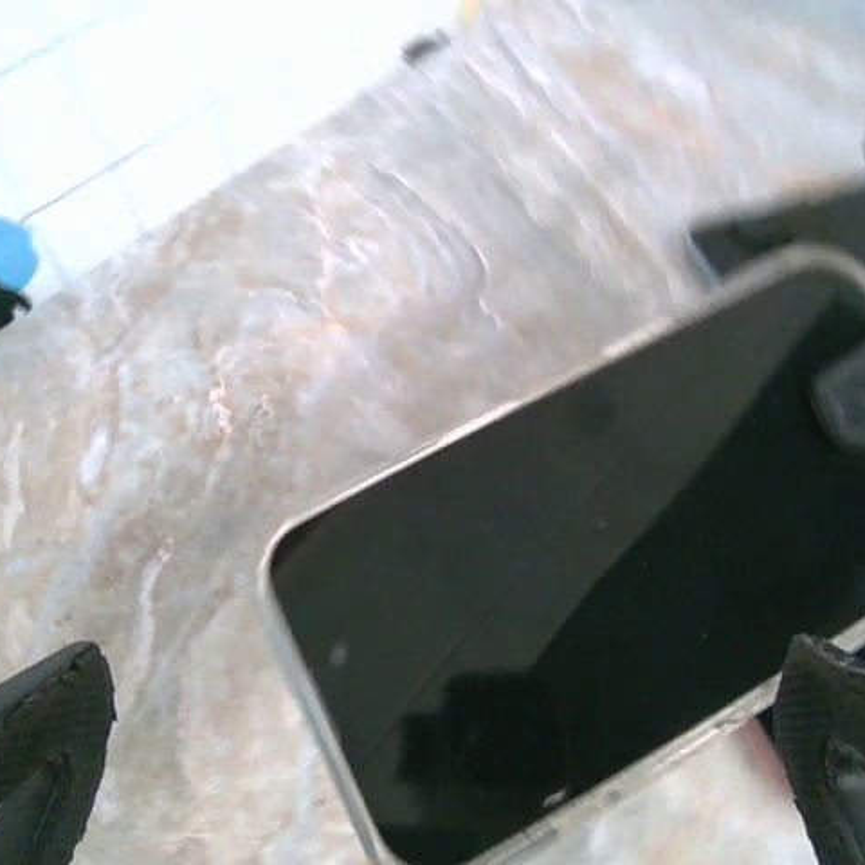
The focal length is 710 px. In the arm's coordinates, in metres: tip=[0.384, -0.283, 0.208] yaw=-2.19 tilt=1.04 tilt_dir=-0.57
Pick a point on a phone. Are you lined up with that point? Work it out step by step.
Phone: at (530, 613)
Spot straight below the gripper: (460, 728)
Error right in the image ~ 0.014 m
Error up in the image ~ 0.020 m
Image right, in the arm's axes = (cos(yaw), sin(yaw)) = (cos(-2.19), sin(-2.19)) = (-0.580, -0.814)
Image up, in the arm's axes = (-sin(yaw), cos(yaw)) = (0.814, -0.580)
Move = error right * image right + error up * image up = 0.014 * (-0.580, -0.814) + 0.020 * (0.814, -0.580) = (0.008, -0.023) m
Target = tip + move = (0.384, -0.283) + (0.008, -0.023) = (0.392, -0.306) m
Length of the move = sqrt(0.008**2 + (-0.023)**2) = 0.024 m
Lined up (within 0.02 m)? 0.024 >= 0.02, so no
